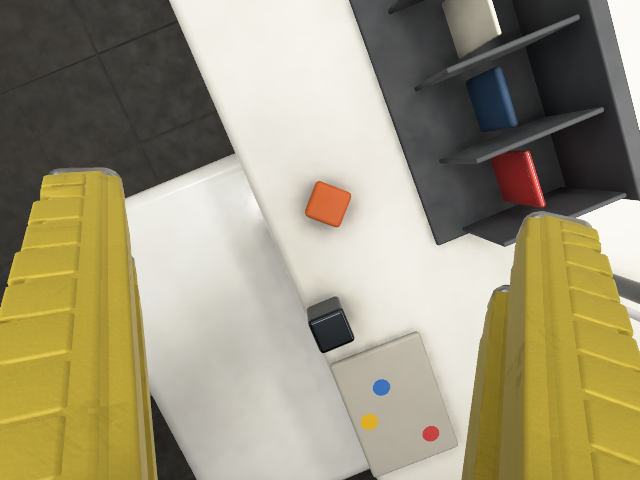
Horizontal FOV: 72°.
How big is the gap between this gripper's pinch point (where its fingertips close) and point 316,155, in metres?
0.453

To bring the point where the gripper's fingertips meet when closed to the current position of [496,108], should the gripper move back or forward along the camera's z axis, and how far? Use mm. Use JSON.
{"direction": "forward", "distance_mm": 373}

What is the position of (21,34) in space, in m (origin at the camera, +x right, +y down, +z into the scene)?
(-0.937, -0.645, 1.371)

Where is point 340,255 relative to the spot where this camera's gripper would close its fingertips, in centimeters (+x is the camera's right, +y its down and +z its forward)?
(2.8, 2.0, 46.5)

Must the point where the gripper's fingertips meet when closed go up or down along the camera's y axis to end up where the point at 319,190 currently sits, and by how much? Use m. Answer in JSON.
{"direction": "up", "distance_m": 0.066}

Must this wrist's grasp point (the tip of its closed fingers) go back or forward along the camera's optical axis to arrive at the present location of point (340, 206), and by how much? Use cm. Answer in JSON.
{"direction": "forward", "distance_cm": 42.5}

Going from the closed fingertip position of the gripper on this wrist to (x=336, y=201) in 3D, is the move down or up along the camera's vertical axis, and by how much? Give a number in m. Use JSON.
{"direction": "up", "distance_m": 0.052}

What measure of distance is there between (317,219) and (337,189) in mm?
47

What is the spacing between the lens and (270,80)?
565 mm

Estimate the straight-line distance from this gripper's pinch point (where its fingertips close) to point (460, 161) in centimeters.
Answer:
41.6

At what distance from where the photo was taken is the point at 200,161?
1476 millimetres

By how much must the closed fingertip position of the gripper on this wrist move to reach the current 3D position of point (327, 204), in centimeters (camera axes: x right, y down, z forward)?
(0.9, -4.8, 42.3)

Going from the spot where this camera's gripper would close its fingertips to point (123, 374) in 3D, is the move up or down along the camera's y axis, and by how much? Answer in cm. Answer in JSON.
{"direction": "down", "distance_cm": 2.0}

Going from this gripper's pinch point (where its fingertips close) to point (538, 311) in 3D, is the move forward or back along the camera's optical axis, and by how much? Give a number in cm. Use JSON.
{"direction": "back", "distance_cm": 5.0}

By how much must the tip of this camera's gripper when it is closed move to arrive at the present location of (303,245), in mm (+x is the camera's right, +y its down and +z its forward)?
(-23, 6, 459)

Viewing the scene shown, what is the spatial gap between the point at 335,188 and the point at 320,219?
45mm

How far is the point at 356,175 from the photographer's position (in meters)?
0.594

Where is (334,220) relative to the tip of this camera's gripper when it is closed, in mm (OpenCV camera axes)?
(19, -28, 427)

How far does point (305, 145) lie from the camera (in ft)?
1.910

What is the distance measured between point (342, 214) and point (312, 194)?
1.86 inches
